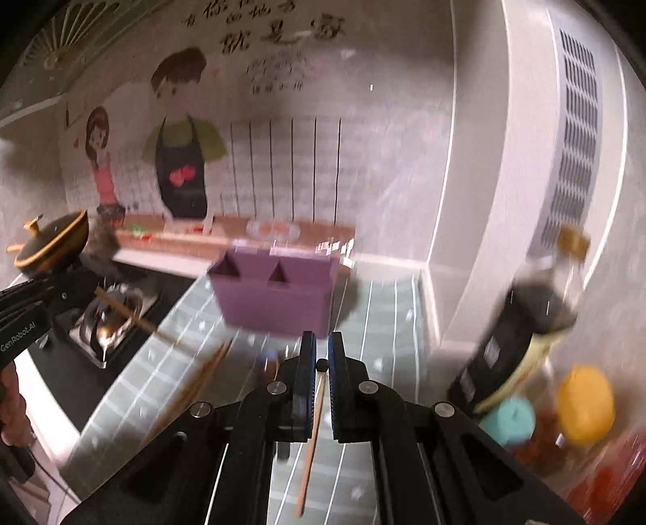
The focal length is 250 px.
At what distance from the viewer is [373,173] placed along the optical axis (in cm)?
38.9

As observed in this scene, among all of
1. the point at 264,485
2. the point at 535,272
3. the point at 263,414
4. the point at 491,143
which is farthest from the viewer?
the point at 535,272

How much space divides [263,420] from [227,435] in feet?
0.047

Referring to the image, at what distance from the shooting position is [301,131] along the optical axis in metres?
0.372

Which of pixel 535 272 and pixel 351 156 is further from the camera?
pixel 351 156

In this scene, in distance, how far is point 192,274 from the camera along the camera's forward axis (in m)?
0.514

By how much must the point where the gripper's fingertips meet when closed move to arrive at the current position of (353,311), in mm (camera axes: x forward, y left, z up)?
(309, -54, -28)

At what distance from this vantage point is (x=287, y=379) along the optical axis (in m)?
0.088

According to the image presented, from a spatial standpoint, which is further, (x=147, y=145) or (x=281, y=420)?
(x=147, y=145)

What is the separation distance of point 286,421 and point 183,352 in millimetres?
358

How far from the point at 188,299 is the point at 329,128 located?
40.8 centimetres

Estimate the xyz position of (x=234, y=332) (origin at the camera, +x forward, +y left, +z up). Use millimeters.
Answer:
(387, 145, -96)

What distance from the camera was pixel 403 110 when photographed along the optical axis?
0.314m

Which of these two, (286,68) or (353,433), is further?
(286,68)

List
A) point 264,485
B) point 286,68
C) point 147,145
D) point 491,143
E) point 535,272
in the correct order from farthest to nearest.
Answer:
point 147,145 → point 286,68 → point 535,272 → point 491,143 → point 264,485

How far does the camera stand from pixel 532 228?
188 mm

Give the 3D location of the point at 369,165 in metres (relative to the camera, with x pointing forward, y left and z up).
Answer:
(0.383, -0.079, 0.183)

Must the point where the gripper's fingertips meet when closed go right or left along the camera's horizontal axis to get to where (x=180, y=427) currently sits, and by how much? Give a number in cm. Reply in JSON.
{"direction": "left", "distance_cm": 4.3}

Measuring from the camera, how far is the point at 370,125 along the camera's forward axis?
1.125ft

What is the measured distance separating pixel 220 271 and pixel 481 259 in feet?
1.182

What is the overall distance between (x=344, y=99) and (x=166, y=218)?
1.668ft

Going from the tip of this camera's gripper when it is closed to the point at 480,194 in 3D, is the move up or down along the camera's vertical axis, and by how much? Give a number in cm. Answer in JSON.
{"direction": "up", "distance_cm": 12.6}

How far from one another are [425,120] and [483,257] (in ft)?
0.801

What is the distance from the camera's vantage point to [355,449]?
238mm

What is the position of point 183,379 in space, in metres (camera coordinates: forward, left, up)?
(0.306, 0.207, -0.156)

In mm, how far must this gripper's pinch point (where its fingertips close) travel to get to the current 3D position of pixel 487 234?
200

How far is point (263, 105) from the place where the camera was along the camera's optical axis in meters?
0.353
